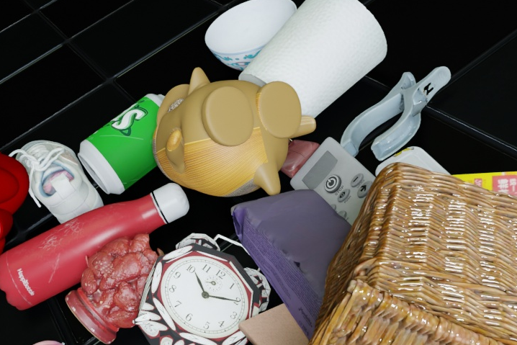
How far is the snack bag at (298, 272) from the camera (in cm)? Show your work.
Edge pixels: (232, 208), (315, 326)
True size ≈ 13.9 cm
Size in the image = √((315 − 232)² + (326 − 208)²) = 144 px
Focal length ≈ 660 px
Distance from the camera = focal length × true size ÷ size in the image = 660 × 13.9 ÷ 144 = 63.7 cm
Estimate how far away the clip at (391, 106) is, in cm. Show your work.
Edge pixels: (352, 156), (448, 68)
True size ≈ 16.0 cm
Size in the image = √((448 − 352)² + (156 − 68)²) = 130 px
Distance from the camera = focal length × true size ÷ size in the image = 660 × 16.0 ÷ 130 = 81.2 cm
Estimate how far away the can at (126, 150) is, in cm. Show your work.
Edge pixels: (78, 159), (163, 96)
True size ≈ 14.5 cm
Size in the image = √((163 − 78)² + (159 − 96)²) = 106 px
Distance from the camera = focal length × true size ÷ size in the image = 660 × 14.5 ÷ 106 = 90.3 cm
